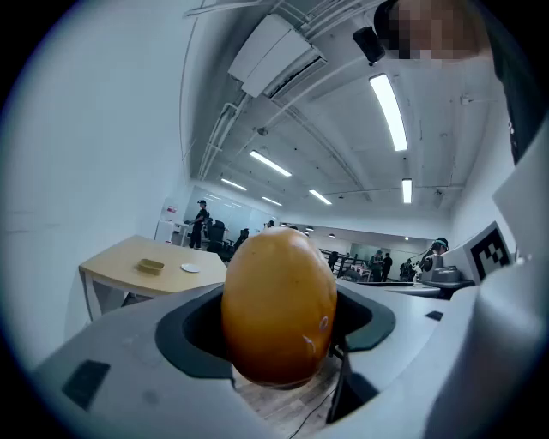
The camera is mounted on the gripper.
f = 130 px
Prompt: The point at <309, 163> closer than the point at <180, 263>?
1) No
2) Yes
Response: 1

Prompt: Which one's nearer, the point at <314, 166> or the point at <228, 128>?
1) the point at <228, 128>
2) the point at <314, 166>
Response: 1

Prompt: What is the distance between the point at <314, 166> and the point at <170, 151>, measured point to point?
1) 2.04m
2) 3.62m
Response: 2

Prompt: Is it the point at <170, 151> or the point at <272, 106> that's closer to the camera?
1) the point at <272, 106>
2) the point at <170, 151>
Response: 2

